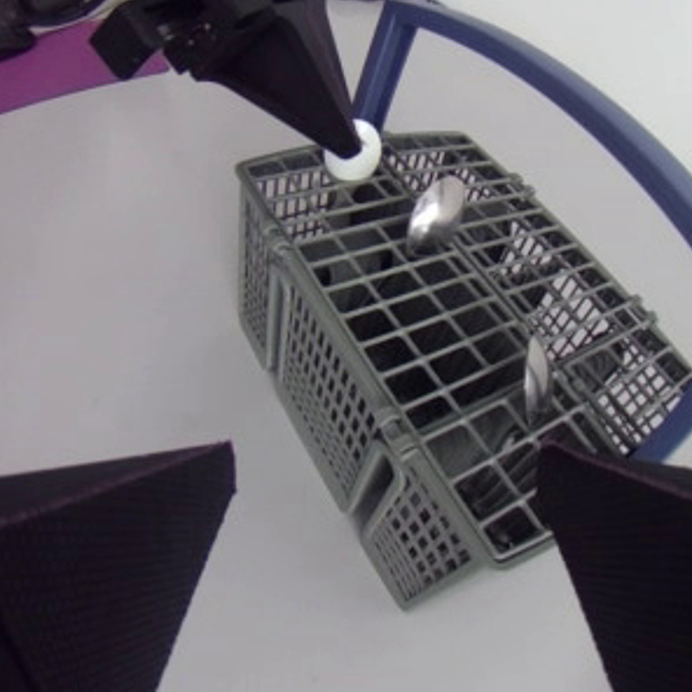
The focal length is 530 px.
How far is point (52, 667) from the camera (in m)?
0.040
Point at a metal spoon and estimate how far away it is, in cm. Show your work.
Location: (443, 202)
Edges: (416, 256), (455, 179)
Size in pixels = √((455 - 416)² + (256 - 179)²) = 86 px
Physical size ≈ 3.6 cm
Depth = focal length · physical size / size in pixels = 530 · 3.6 / 86 = 22.2 cm
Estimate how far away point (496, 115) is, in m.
0.624
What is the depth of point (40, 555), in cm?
4.2
